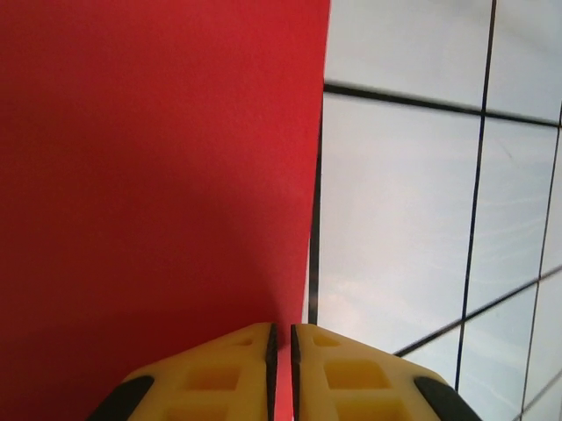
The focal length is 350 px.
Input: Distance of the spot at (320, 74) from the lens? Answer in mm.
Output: 96 mm
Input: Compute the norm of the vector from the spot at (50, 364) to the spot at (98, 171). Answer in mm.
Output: 39 mm
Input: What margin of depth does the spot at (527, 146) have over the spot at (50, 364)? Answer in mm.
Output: 121 mm
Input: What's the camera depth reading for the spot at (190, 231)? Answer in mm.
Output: 80 mm
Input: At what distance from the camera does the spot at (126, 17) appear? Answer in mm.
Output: 66 mm
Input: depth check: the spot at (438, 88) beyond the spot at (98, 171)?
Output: yes
